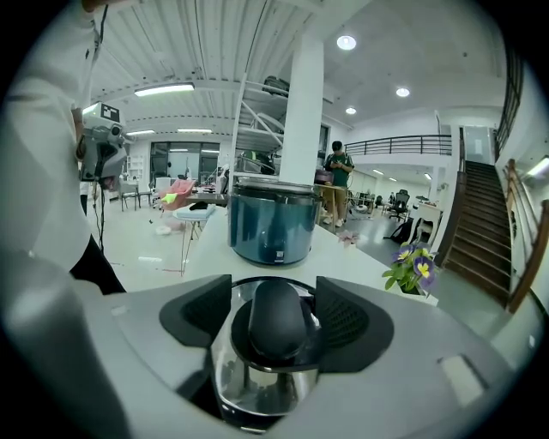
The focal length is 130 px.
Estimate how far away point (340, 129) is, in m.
6.247
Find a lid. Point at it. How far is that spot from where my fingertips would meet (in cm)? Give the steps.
Where the fingertips would meet: pixel (266, 275), depth ~ 10.7 cm
Lid: pixel (246, 182), depth ~ 28.9 cm
Ahead = object depth - fingertip depth = 28.9 - 10.7 = 18.2 cm
Right of the fingertips ~ -5.7 cm
Down from the fingertips ~ -12.8 cm
Total distance = sqrt(ahead**2 + right**2 + down**2) = sqrt(18.2**2 + (-5.7)**2 + (-12.8)**2) = 23.0 cm
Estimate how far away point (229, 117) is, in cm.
350.6
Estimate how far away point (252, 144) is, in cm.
157.6
